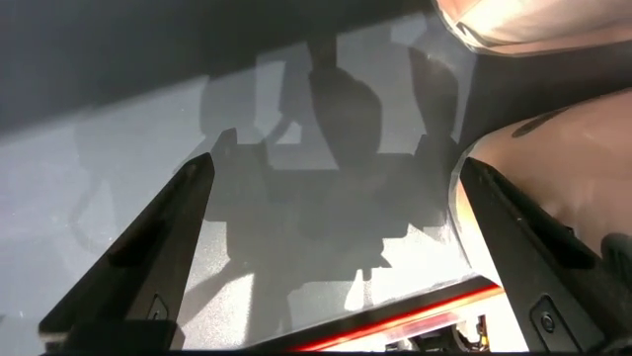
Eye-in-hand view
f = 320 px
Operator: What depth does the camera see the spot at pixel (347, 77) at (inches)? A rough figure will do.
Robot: 7 in
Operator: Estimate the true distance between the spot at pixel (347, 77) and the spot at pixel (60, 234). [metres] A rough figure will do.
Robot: 0.16 m
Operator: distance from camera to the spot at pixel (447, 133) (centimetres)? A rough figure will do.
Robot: 17 cm
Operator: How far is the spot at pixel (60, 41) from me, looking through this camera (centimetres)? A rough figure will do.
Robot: 16 cm
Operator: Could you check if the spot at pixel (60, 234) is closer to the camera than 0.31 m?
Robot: Yes
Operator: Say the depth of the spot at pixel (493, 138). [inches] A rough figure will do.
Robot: 6 in
